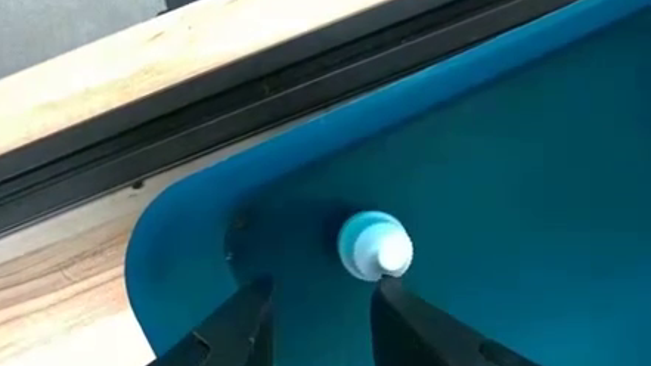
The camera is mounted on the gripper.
Operator: Depth reading at the spot at pixel <403, 9> in centimetres?
Robot: Looks like 13.7 cm.
Operator: Is the spot at pixel <474, 143> more distant from the camera than 30 cm?
Robot: Nope.
Operator: What is the distance between the spot at pixel <577, 179> and the spot at pixel <490, 167>, measured point to point in centimetres?
Robot: About 3.0 cm apart.
